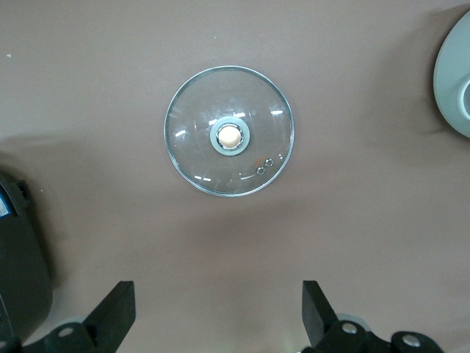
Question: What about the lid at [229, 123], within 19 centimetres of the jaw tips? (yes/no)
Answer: no

